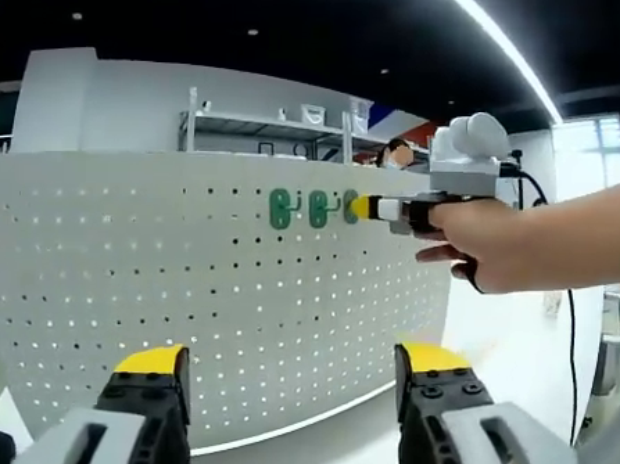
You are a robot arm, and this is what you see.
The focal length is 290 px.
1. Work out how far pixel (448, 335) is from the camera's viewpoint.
64.6 centimeters
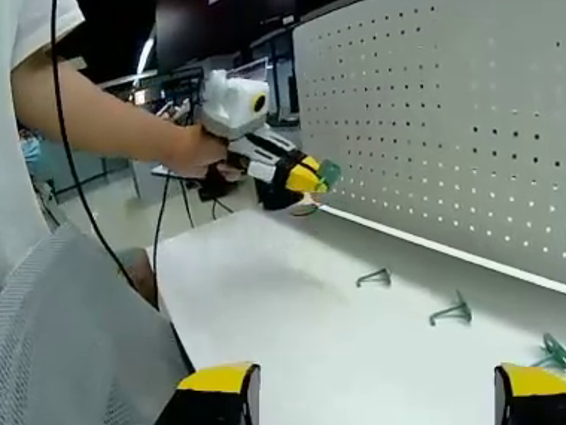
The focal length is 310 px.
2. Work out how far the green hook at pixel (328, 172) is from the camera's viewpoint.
36.5 centimeters
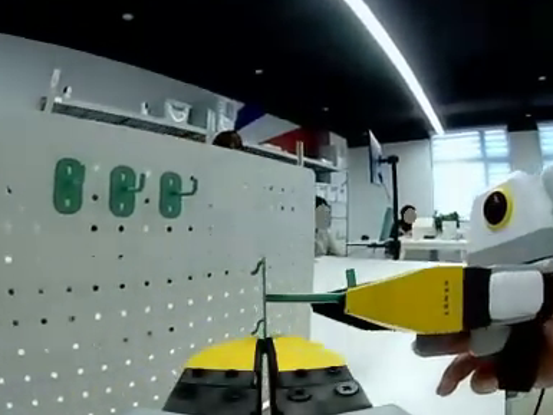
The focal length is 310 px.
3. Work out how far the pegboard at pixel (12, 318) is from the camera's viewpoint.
15.5 centimeters
